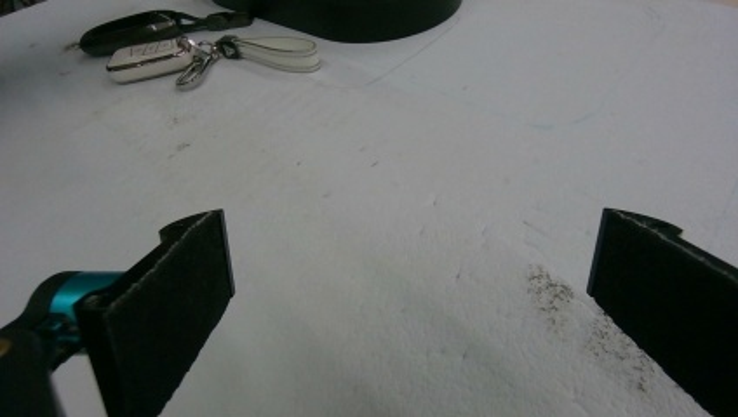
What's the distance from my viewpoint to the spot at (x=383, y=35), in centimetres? 29.6
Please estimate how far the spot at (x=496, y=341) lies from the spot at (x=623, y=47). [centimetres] 23.2
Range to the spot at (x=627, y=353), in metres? 0.133
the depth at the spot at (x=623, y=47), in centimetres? 25.5
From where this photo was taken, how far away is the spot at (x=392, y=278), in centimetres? 16.4
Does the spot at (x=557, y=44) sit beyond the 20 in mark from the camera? No
